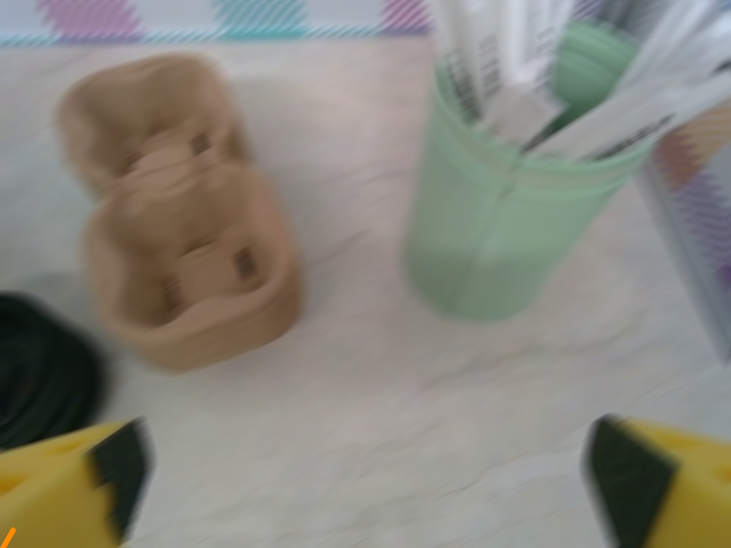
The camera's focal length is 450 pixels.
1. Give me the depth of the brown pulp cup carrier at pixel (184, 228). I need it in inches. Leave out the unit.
11
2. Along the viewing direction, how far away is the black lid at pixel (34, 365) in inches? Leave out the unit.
10
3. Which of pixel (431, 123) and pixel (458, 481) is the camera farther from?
pixel (458, 481)
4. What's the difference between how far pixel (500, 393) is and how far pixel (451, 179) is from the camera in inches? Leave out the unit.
3
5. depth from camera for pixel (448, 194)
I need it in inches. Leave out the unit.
9
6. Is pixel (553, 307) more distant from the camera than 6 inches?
Yep.
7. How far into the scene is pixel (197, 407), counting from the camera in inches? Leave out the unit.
11
